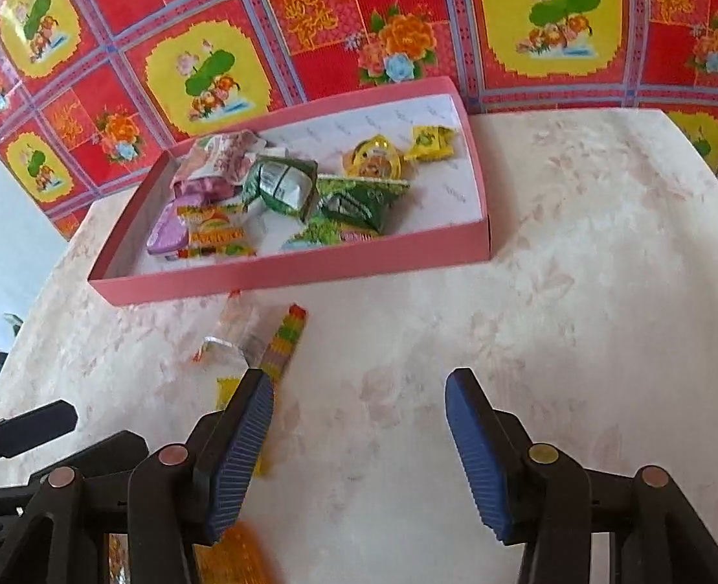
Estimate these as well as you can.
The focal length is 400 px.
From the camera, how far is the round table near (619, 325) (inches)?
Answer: 6.3 in
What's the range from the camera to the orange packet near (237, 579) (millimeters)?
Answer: 130 mm
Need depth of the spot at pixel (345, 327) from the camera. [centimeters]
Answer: 20.6 cm
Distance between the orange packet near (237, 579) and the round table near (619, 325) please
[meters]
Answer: 0.205 m
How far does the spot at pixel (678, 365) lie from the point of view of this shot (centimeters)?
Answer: 13.5 cm
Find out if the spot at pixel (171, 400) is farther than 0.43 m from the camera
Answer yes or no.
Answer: no
